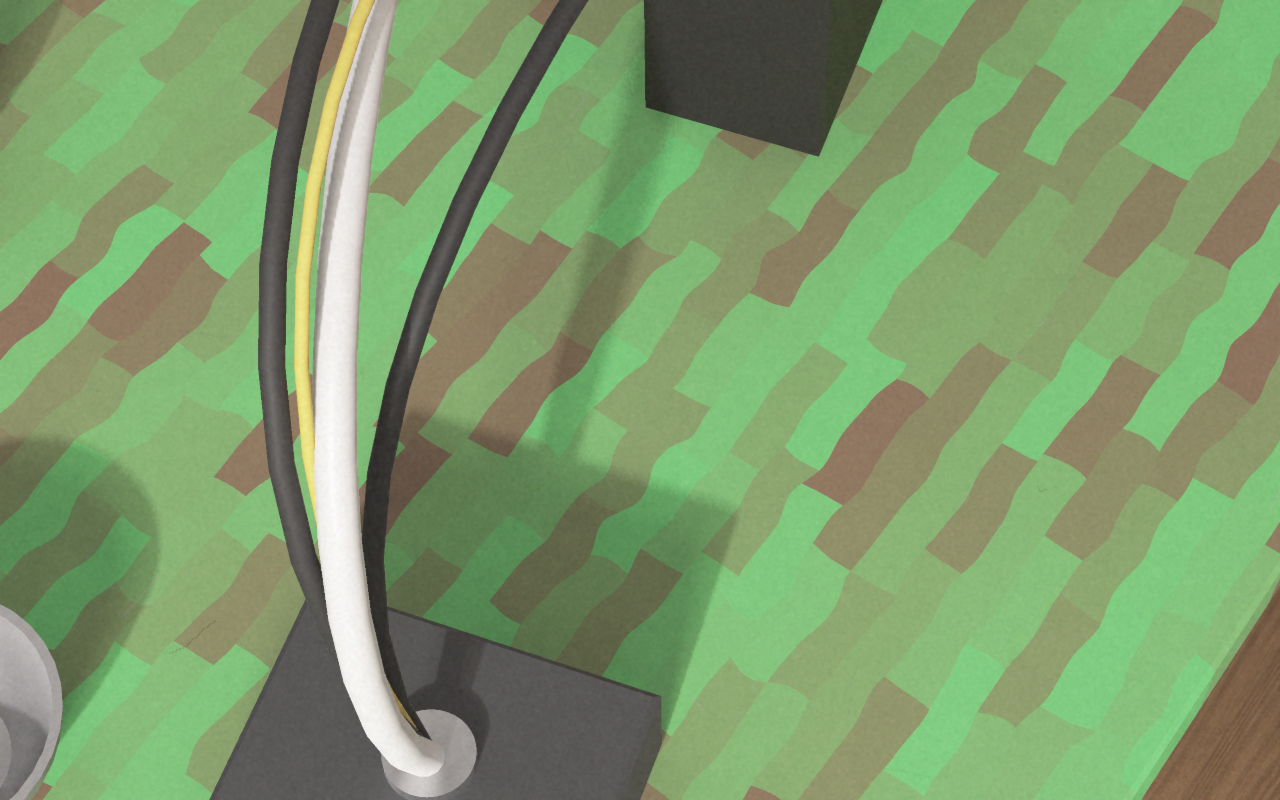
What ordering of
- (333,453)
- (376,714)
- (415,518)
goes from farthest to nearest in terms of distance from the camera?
(415,518) > (376,714) > (333,453)

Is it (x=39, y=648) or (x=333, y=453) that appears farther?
(x=39, y=648)

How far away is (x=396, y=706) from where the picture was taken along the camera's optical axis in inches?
27.53

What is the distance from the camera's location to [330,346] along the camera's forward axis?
640 millimetres

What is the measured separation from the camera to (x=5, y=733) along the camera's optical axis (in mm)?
800

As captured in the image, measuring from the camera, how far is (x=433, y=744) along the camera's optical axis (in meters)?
0.74

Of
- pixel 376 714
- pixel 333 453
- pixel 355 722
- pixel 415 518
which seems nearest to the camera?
pixel 333 453

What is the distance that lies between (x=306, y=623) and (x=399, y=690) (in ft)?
0.20

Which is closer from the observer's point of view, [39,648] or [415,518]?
[39,648]

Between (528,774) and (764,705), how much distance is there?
8.8 centimetres

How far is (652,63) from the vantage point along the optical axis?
2.954 ft

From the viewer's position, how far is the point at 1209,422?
85.7 cm

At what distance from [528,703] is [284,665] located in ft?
0.24

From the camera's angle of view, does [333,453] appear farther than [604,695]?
No

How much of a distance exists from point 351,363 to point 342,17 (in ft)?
1.09

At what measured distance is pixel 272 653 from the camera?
0.82m

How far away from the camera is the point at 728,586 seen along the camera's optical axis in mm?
828

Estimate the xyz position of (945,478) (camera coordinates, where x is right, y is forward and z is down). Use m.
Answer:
(0.097, 0.847, 0.025)

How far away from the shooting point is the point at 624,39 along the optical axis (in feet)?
3.09

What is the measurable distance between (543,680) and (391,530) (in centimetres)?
9.4

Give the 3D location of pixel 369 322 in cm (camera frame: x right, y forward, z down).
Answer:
(-8.9, 88.0, -2.6)

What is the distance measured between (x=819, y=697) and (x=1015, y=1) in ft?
0.93

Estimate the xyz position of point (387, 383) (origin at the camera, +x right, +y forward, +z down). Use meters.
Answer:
(-0.065, 0.683, -0.004)
